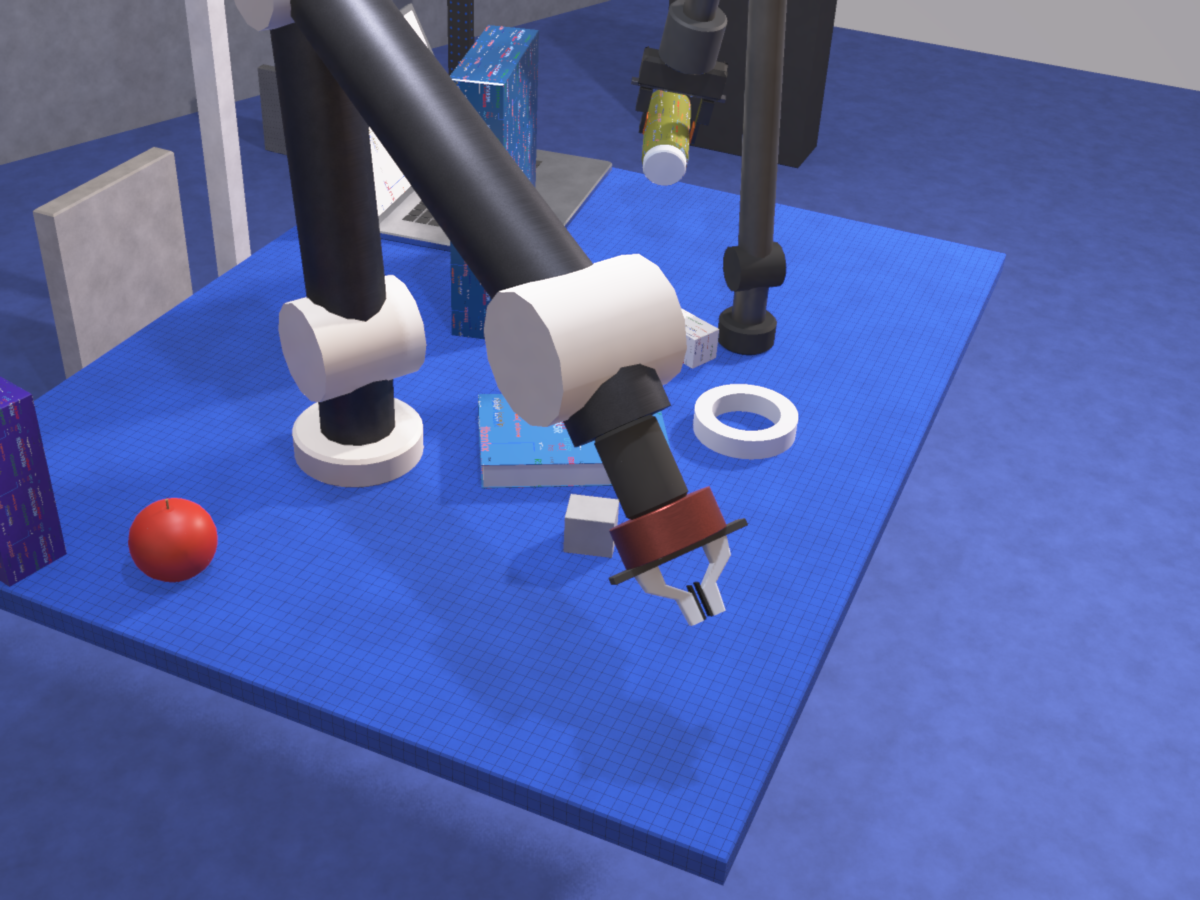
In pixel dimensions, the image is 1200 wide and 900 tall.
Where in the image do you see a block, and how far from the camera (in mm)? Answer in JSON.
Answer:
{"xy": [590, 525], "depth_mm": 1331}

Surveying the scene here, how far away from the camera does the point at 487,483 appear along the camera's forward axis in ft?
4.701

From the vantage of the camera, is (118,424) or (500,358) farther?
(118,424)

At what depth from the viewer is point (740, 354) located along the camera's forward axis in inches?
66.13

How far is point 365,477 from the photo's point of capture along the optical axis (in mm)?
1415

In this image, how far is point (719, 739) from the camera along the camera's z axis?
1161mm

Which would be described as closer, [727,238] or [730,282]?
[730,282]

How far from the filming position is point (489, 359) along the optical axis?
1.041 m

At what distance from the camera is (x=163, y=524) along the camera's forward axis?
125.2 cm

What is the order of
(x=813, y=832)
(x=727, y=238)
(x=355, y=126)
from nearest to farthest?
1. (x=355, y=126)
2. (x=727, y=238)
3. (x=813, y=832)

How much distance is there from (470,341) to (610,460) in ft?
2.295

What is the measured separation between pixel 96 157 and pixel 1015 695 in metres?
3.184

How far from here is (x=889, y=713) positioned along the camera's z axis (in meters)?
2.484

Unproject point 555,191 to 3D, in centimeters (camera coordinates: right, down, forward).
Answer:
(-6.4, -37.1, 201.2)

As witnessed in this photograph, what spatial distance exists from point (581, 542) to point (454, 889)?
0.999 metres

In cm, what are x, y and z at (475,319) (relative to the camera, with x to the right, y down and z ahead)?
(-14.8, -15.5, 166.7)

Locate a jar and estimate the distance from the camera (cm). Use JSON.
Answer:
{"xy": [666, 138], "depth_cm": 179.9}

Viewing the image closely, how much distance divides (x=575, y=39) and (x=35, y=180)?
2.165m

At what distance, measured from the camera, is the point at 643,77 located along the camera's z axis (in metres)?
1.778
